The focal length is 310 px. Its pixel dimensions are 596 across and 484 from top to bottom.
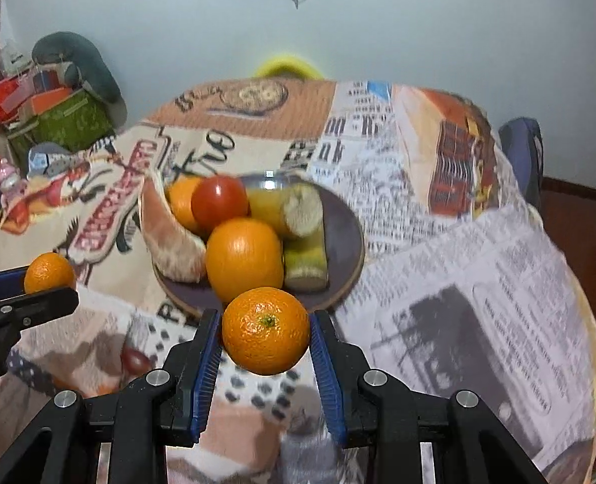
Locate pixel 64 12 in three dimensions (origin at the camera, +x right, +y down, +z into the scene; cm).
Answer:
(-118.7, -124.6, 95.0)

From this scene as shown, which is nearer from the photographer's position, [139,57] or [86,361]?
[86,361]

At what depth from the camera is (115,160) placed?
1.367ft

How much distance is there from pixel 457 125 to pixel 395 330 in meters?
0.39

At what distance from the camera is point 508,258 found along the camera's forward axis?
0.26 meters

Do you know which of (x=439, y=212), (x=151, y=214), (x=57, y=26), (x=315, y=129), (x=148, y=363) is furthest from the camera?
(x=57, y=26)

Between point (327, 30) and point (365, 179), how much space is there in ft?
3.45

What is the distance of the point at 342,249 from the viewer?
27.5 cm

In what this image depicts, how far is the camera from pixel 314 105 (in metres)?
0.53

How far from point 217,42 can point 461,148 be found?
1185mm

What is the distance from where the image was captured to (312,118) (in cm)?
50.3

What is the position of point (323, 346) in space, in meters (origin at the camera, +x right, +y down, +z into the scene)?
(0.009, 0.032, 0.093)

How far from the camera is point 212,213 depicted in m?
0.23

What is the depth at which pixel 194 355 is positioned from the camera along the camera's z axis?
0.269ft

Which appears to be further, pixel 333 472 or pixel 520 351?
pixel 520 351

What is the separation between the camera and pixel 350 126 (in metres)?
0.46

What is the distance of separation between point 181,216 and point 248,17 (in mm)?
1203

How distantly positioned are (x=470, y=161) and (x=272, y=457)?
1.422ft

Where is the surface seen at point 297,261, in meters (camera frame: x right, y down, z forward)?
(0.000, 0.015, 0.237)

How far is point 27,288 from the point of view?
13.3cm

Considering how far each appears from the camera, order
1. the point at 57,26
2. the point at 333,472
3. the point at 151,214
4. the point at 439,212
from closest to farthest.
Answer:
the point at 333,472, the point at 151,214, the point at 439,212, the point at 57,26

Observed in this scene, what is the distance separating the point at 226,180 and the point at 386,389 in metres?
0.20

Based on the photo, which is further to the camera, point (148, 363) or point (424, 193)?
point (424, 193)
